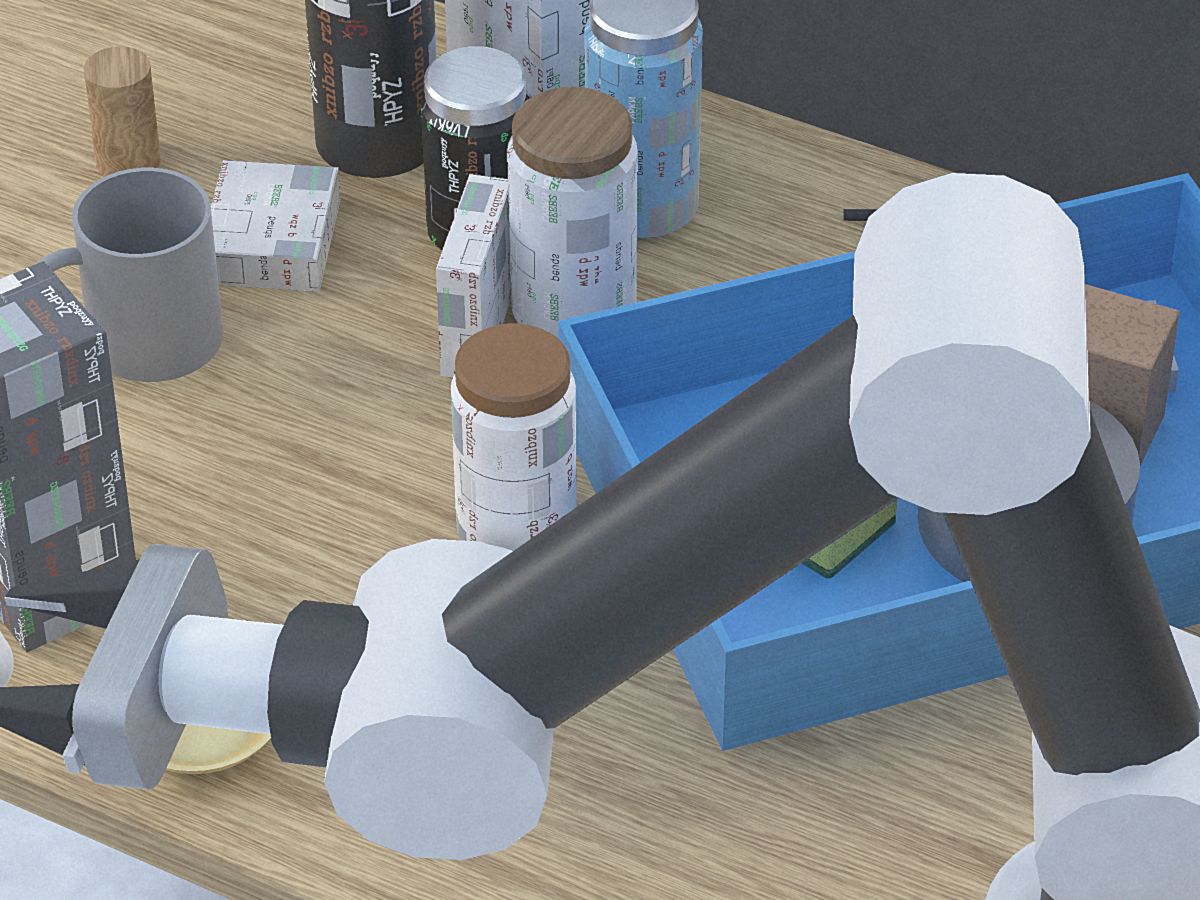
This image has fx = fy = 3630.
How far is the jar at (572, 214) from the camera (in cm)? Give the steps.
Real span ≈ 13.1 cm
Edges: (572, 87), (572, 317)
Span in the image = 317 - 87 = 230 px
Depth = focal length × real span / span in the image = 3630 × 13.1 / 230 = 206.8 cm
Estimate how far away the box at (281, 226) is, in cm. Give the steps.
Real span ≈ 7.1 cm
Edges: (212, 222), (333, 229)
Span in the image = √((333 - 212)² + (229 - 222)²) = 121 px
Depth = focal length × real span / span in the image = 3630 × 7.1 / 121 = 213.0 cm
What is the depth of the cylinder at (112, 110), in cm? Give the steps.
Real span ≈ 3.9 cm
Edges: (89, 114), (154, 105)
Span in the image = √((154 - 89)² + (114 - 105)²) = 66 px
Depth = focal length × real span / span in the image = 3630 × 3.9 / 66 = 214.5 cm
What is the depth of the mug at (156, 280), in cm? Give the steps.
Real span ≈ 11.9 cm
Edges: (91, 185), (211, 358)
Span in the image = √((211 - 91)² + (358 - 185)²) = 211 px
Depth = focal length × real span / span in the image = 3630 × 11.9 / 211 = 204.7 cm
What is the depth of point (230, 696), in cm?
159.8
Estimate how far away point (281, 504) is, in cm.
199.2
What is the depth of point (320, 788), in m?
1.846
